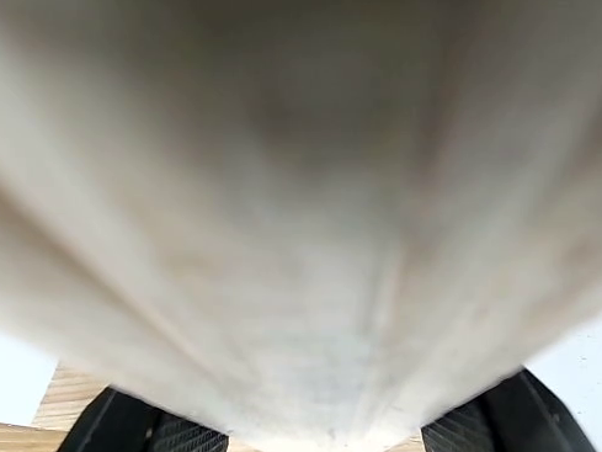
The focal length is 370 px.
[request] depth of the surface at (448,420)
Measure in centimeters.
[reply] 6.5 centimeters
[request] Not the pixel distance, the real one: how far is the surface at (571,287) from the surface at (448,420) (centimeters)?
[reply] 3.2 centimeters
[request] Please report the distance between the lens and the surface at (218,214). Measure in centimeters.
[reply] 4.6 centimeters
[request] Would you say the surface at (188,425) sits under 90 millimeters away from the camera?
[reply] yes
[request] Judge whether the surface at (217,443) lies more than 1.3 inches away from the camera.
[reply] yes
